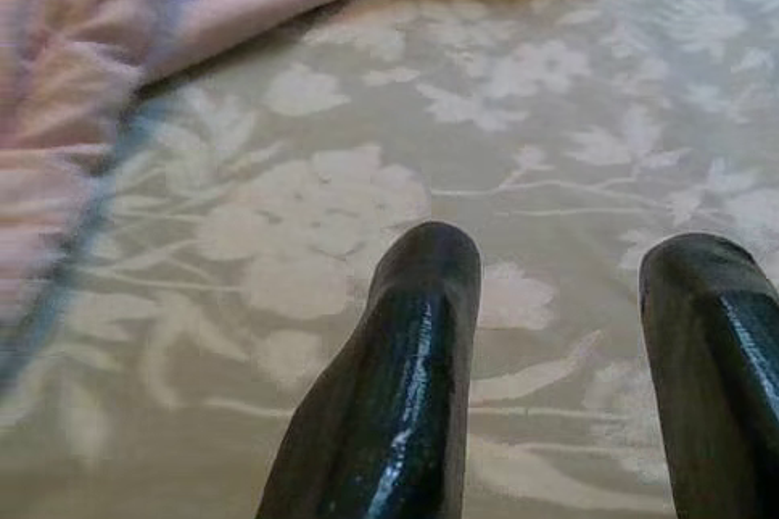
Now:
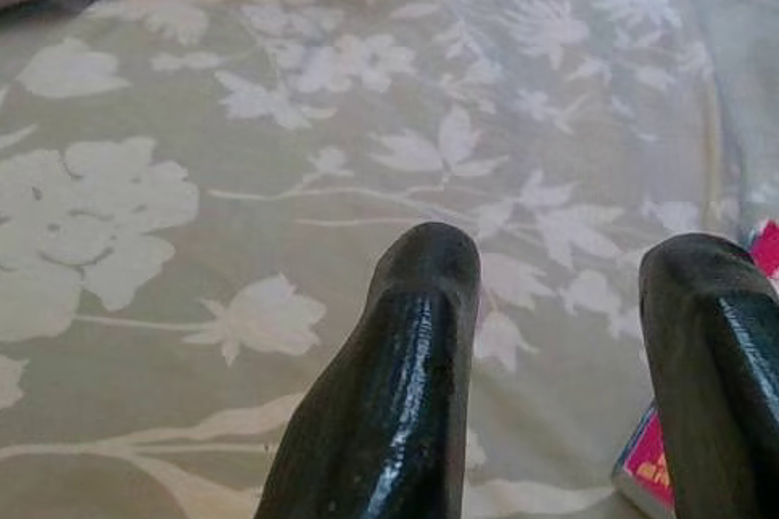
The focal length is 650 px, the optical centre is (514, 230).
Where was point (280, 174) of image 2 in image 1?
[490, 172]
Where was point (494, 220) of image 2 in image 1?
[687, 206]
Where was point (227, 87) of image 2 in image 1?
[429, 97]
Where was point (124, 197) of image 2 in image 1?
[366, 197]
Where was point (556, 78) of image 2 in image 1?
[721, 71]
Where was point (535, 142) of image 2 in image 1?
[712, 132]
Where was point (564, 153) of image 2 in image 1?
[741, 141]
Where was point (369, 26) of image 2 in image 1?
[541, 34]
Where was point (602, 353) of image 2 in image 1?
out of view
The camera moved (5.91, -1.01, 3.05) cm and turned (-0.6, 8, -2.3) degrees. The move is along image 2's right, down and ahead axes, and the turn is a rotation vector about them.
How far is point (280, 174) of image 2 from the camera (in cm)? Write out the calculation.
Match in image 1: (490, 172)
Lens distortion: small
Without the rotation = (490, 172) rotated by (0.6, -8, 2.3) degrees = (401, 161)
Disparity in x = 401 - 280 = 121 px
Pixels from centre = 401 - 514 = -113 px
Depth = (focal length · move right - pixels from centre · move ahead) / disparity = (650 · 5.91 - (-113) · 3.05) / 121 = (3841.5 - (-344.65)) / 121 = 4186.15 / 121 = 34.6 cm
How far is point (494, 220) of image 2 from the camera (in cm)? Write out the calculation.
Match in image 1: (687, 206)
Lens distortion: small
Without the rotation = (687, 206) rotated by (0.6, -8, 2.3) degrees = (594, 205)
Disparity in x = 594 - 494 = 100 px
Pixels from centre = 594 - 514 = 80 px
Depth = (focal length · move right - pixels from centre · move ahead) / disparity = (650 · 5.91 - 80 · 3.05) / 100 = (3841.5 - 244) / 100 = 3597.5 / 100 = 36.0 cm
